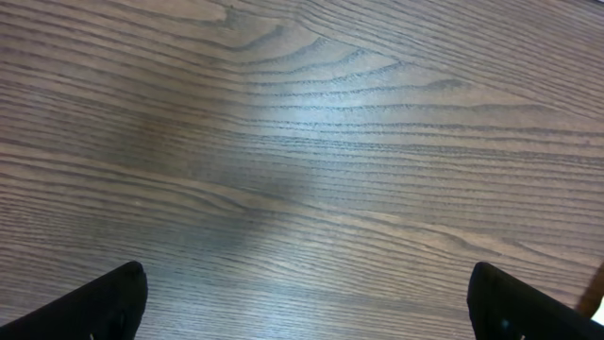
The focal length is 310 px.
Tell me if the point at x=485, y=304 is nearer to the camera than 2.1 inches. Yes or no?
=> No
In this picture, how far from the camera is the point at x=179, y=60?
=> 8.2 inches
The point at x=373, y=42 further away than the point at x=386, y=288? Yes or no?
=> No
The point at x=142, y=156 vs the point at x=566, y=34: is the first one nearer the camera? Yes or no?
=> Yes
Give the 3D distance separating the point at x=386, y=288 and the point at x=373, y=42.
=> 7.9 inches
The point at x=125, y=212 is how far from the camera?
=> 8.6 inches
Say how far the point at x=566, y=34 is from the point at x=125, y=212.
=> 14.8 inches
